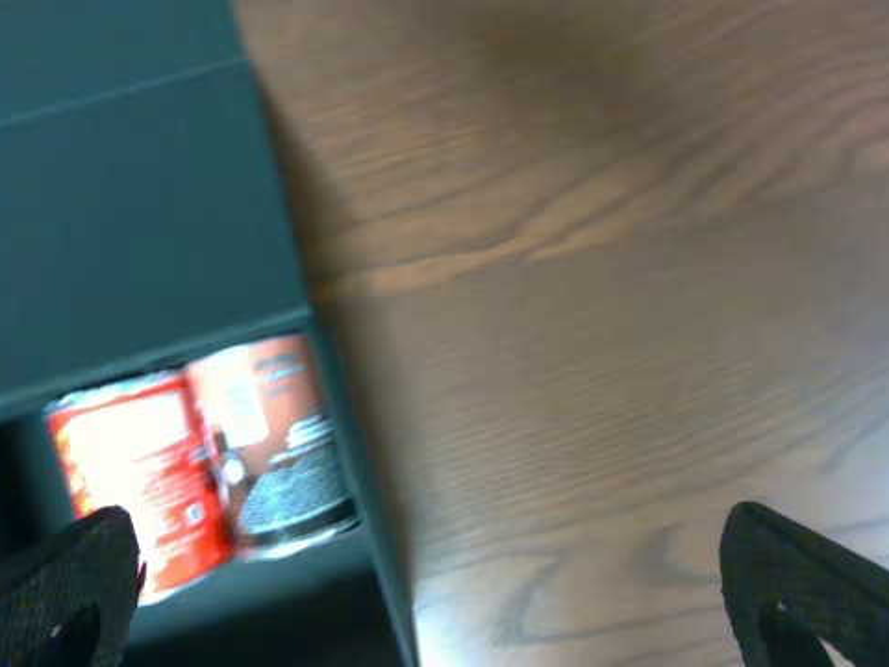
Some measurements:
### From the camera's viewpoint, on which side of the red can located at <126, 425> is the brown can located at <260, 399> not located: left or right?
Left

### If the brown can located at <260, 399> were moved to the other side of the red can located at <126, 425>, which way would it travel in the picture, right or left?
Left

